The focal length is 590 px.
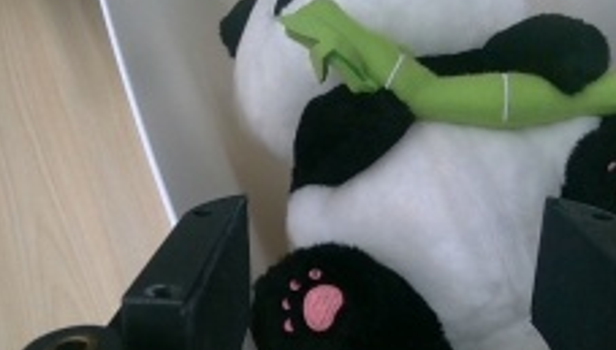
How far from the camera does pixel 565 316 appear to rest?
89 mm

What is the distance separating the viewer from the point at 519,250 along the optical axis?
0.187 m

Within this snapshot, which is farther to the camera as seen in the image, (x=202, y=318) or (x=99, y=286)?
(x=99, y=286)

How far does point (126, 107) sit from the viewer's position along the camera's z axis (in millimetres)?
371

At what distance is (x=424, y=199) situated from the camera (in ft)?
0.636

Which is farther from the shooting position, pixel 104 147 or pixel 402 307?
pixel 104 147

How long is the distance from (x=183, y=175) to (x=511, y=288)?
4.52 inches

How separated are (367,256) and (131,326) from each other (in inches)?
4.83

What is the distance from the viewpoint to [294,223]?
0.742ft

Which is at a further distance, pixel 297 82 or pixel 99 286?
pixel 99 286

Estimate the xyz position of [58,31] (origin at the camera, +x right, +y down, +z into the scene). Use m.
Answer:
(-0.167, -0.096, 0.405)

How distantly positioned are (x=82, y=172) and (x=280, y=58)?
0.176 meters

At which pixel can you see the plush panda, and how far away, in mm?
(440,139), 201 mm

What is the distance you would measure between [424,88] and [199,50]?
0.142 m

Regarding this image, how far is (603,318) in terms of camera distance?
78 mm

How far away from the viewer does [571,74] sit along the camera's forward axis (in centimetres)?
19.7

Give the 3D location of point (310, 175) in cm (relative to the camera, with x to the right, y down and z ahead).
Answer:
(0.1, 0.0, 22.1)

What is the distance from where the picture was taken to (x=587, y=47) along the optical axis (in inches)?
7.78
